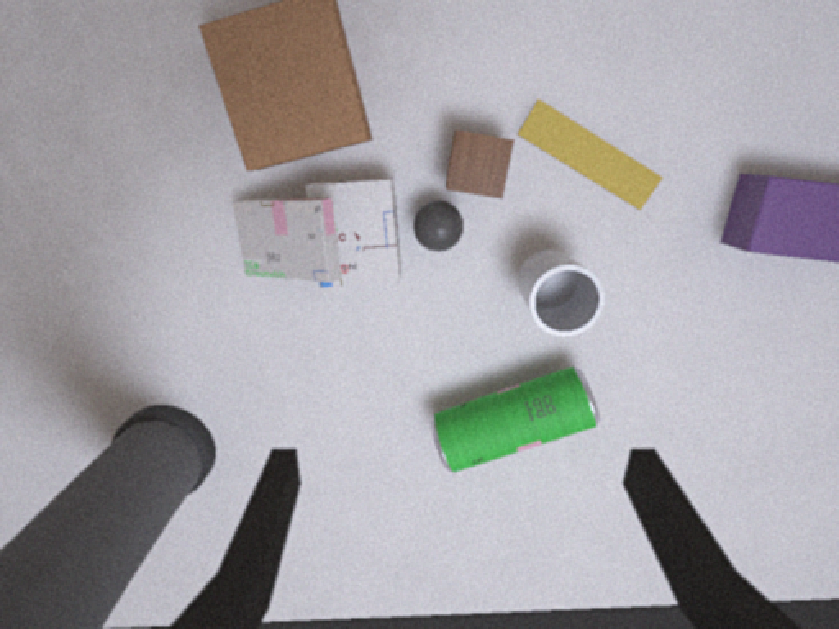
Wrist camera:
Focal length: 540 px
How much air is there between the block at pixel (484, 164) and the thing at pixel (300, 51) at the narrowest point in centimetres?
approx. 6.1 centimeters
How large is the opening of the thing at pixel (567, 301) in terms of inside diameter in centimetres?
approx. 4.6 centimeters
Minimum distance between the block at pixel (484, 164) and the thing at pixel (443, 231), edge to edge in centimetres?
approx. 1.0 centimeters
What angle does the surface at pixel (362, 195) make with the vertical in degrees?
approx. 90 deg
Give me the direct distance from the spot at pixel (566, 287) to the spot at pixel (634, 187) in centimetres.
approx. 9.3 centimeters
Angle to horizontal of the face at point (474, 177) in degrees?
approx. 0 deg
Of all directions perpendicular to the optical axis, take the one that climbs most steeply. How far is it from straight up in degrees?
approx. 73 deg
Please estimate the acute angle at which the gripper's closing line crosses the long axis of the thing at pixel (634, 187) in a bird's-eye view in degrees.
approx. 30 deg
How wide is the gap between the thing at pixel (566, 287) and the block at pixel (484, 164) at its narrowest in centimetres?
approx. 5.7 centimeters
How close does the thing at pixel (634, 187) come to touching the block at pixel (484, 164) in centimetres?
approx. 0.8 centimeters
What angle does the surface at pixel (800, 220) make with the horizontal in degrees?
approx. 0 deg
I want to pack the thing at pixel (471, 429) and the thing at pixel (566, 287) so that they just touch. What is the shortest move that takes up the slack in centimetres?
approx. 4.6 centimeters
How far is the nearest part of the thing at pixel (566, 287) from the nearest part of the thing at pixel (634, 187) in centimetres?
approx. 5.8 centimeters
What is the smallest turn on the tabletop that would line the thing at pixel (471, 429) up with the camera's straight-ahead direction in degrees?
approx. 64 deg
